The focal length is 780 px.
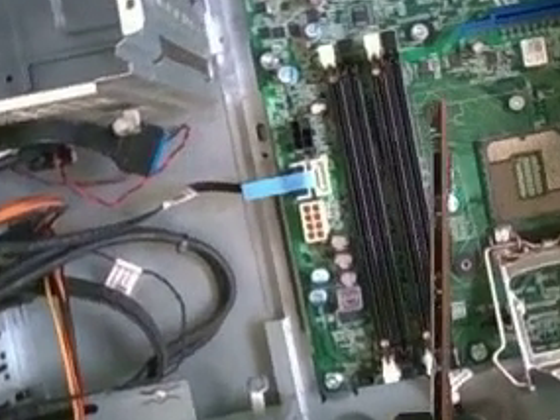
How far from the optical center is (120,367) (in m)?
0.399

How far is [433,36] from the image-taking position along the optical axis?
1.185 ft

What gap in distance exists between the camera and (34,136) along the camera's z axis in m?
0.301

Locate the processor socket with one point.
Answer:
[531,189]

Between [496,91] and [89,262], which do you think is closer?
[496,91]

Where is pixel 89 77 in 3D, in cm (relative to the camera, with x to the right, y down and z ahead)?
(-9.2, -6.5, 39.5)

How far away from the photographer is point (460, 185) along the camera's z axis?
0.365m

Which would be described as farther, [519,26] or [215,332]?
[215,332]

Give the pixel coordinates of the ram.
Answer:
[439, 248]

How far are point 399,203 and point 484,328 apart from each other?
0.074m

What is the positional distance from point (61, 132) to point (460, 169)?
178 mm

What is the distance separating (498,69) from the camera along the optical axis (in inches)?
14.12

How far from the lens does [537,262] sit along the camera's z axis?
1.167ft

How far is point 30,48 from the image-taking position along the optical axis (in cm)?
39.9

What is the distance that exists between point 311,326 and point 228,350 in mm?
46

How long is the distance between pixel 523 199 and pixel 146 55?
194mm

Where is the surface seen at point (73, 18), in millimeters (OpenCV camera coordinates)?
(-100, -94, 394)

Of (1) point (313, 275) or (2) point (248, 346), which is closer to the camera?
(1) point (313, 275)

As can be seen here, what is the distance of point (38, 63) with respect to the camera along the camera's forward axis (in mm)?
399
